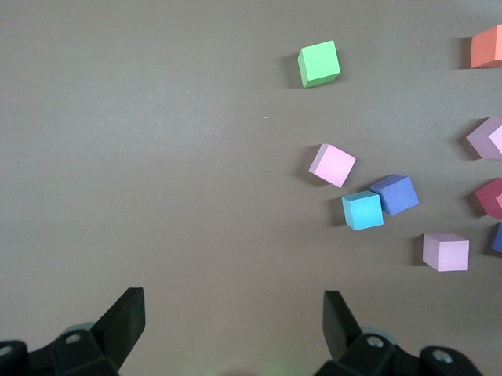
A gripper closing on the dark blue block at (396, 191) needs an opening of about 2.6 in.
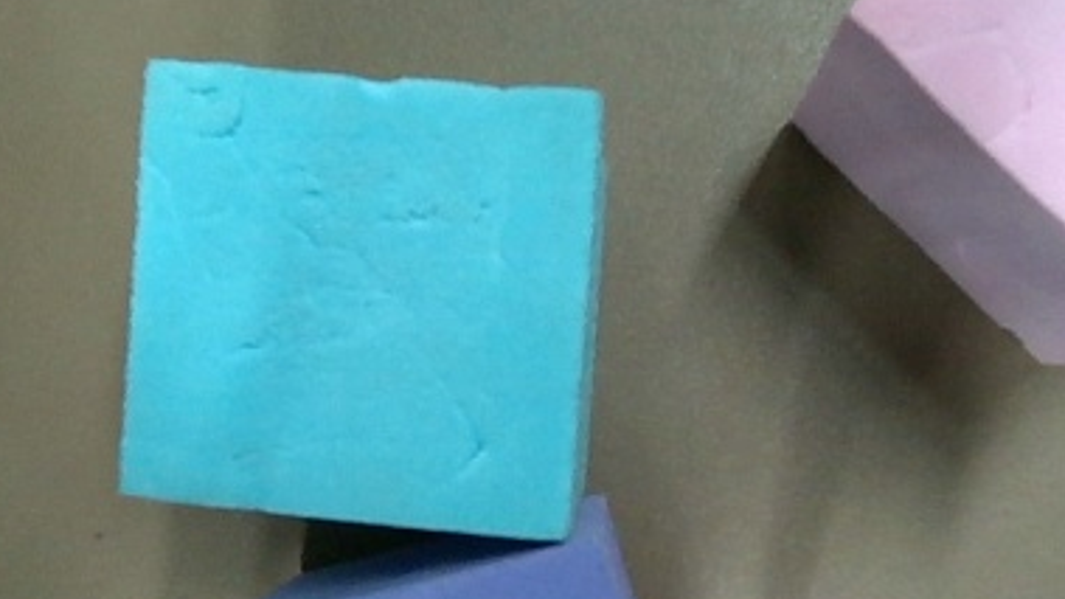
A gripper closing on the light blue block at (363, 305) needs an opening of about 2.4 in.
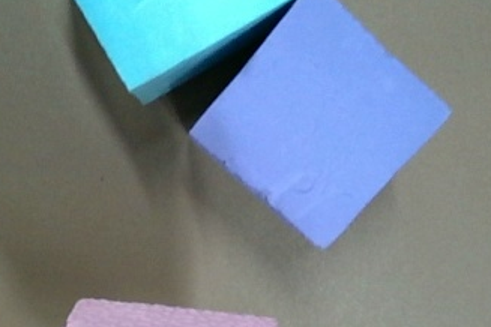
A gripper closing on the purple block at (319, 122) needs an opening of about 2.3 in.
